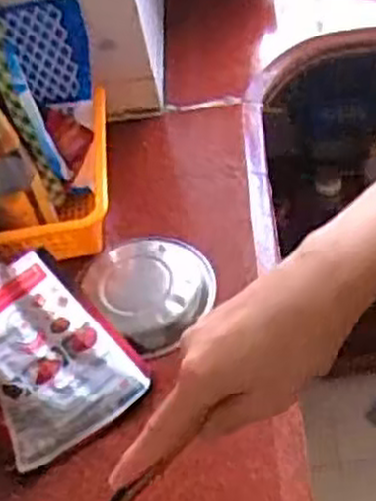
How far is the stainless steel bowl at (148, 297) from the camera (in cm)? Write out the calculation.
Edge pixels: (94, 258), (177, 344)
True size ≈ 12.4 cm
Size in the image = sqrt((177 - 94)^2 + (344 - 258)^2) = 120 px
Focal length ≈ 770 px
Depth = focal length * true size / size in the image = 770 * 12.4 / 120 = 79.6 cm
